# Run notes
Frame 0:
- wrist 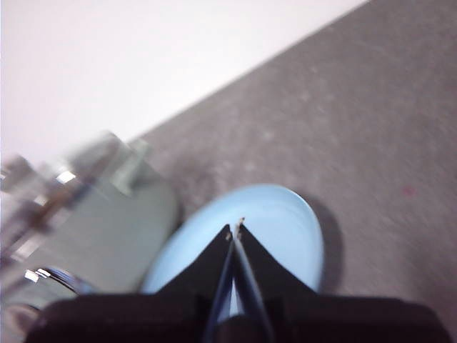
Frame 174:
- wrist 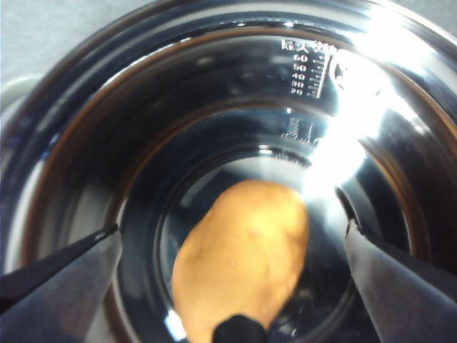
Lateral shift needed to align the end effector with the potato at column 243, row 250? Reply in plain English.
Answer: Seen from the wrist camera, the potato at column 243, row 250 is offset from the fingertips by 0.004 m to the right.
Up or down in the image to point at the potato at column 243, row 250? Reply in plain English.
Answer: In the wrist camera frame, the gripper points at the potato at column 243, row 250 by going down.
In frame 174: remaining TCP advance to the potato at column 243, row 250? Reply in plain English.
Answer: The approach-axis offset between the TCP and the potato at column 243, row 250 is 0.007 m.
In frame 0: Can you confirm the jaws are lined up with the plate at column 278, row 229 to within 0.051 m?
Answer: no
